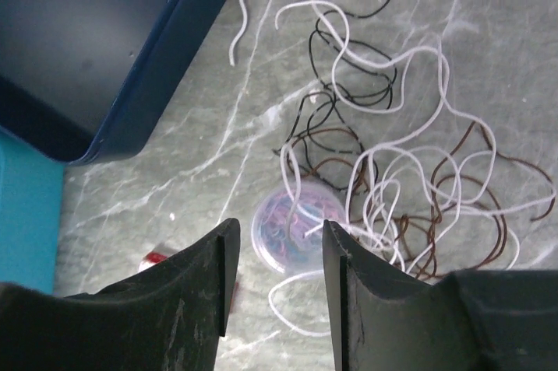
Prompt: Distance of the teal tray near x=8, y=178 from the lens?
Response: ~8.4 inches

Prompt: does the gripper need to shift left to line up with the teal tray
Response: yep

